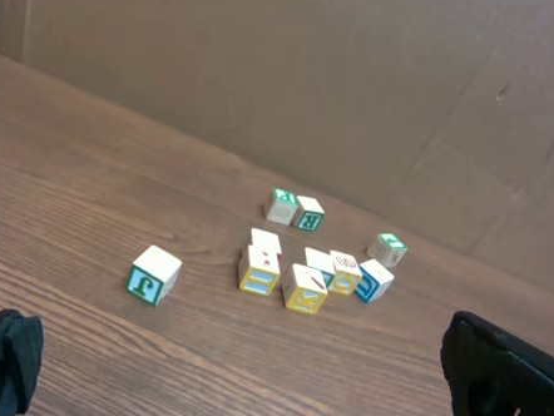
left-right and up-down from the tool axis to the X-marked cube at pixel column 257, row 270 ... 2.7 cm right and 14.9 cm down
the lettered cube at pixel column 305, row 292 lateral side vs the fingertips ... Right
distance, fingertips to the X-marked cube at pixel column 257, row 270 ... 27.0 cm
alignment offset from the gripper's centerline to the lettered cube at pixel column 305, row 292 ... 7.0 cm right and 16.9 cm down
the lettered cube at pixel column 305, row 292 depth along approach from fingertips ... 21.8 cm
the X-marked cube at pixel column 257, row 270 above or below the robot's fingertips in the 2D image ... Above
